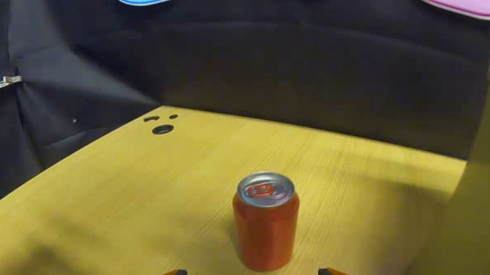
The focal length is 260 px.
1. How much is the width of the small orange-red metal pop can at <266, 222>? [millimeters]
Around 60 mm across.
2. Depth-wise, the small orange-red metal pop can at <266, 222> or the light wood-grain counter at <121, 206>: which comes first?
The closer one is the small orange-red metal pop can.
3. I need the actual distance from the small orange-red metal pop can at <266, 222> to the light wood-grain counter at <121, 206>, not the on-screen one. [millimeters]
My estimate is 274 mm.
